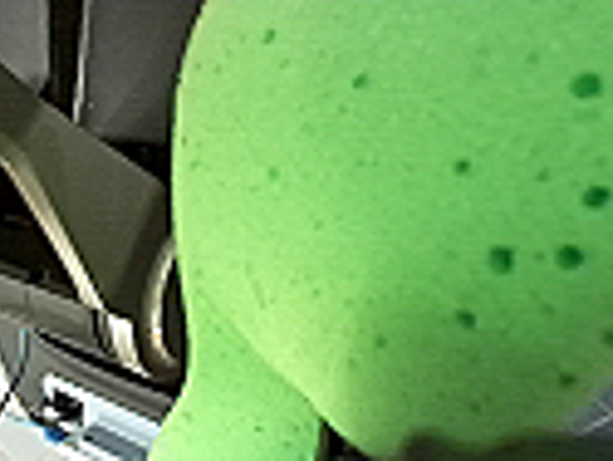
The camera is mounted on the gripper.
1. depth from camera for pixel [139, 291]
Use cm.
23.3
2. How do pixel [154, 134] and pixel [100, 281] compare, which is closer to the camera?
pixel [100, 281]
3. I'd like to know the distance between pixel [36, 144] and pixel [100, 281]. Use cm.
7.2
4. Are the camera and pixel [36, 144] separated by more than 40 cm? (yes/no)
No
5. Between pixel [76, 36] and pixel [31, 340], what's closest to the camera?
pixel [76, 36]
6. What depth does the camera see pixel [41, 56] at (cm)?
33.9
